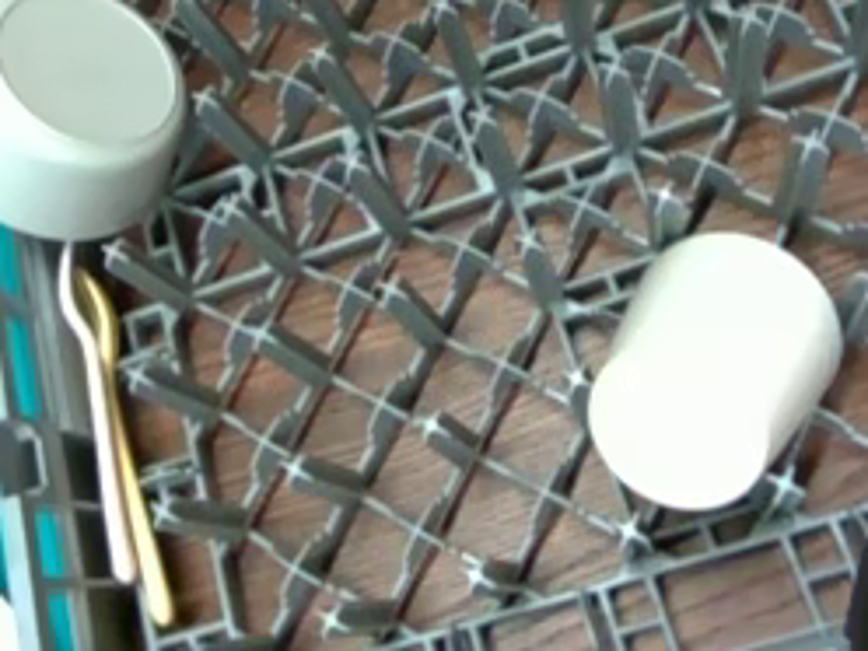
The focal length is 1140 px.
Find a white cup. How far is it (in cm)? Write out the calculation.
Position in the image: (715, 379)
Edge pixels: (626, 315), (795, 428)
Apparent span = sqrt((795 - 626)**2 + (428 - 315)**2) = 203 px
True span ~ 6.3 cm
Depth = focal length * true span / apparent span = 1140 * 6.3 / 203 = 35.4 cm
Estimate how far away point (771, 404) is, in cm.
35.3
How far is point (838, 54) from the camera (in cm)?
48.0
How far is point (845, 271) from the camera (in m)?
0.456
